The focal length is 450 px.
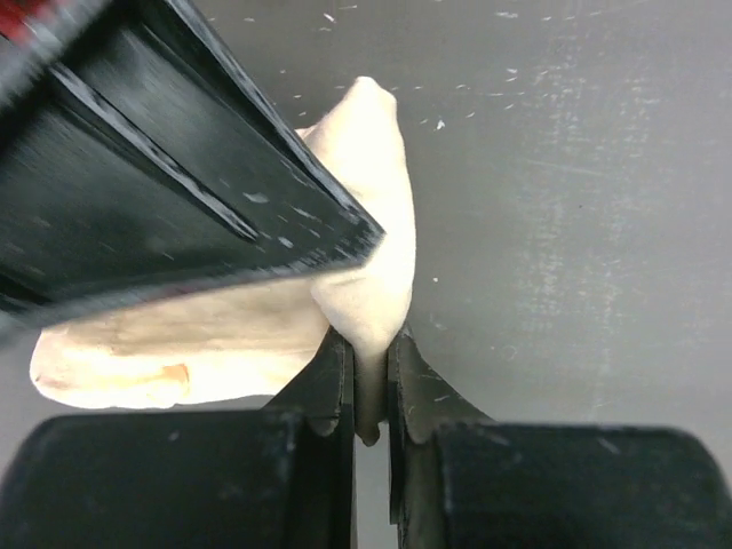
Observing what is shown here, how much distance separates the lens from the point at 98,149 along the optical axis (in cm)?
8.2

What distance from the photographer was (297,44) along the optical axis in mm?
166

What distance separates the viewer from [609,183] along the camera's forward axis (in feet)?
0.484

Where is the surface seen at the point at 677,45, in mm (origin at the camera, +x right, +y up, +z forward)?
(96, 72, 139)

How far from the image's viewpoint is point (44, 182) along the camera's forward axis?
7.9 cm

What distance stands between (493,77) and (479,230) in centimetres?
5.2

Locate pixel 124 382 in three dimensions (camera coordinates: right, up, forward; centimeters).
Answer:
(-9.3, -4.0, 16.7)

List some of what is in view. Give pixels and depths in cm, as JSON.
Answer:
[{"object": "dark grey table", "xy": [573, 228], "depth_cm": 15.1}]

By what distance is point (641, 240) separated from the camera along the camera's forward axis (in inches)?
5.80

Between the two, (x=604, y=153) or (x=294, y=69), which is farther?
(x=294, y=69)

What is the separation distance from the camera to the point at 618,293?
15.1 centimetres

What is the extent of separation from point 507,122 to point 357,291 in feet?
0.270

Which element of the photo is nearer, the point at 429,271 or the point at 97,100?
the point at 97,100

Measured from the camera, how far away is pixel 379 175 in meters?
0.125

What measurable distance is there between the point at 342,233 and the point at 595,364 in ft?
0.342

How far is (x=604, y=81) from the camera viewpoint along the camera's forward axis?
0.144 meters

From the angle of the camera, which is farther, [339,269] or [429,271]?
[429,271]

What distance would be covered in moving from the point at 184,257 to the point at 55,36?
1.70 inches
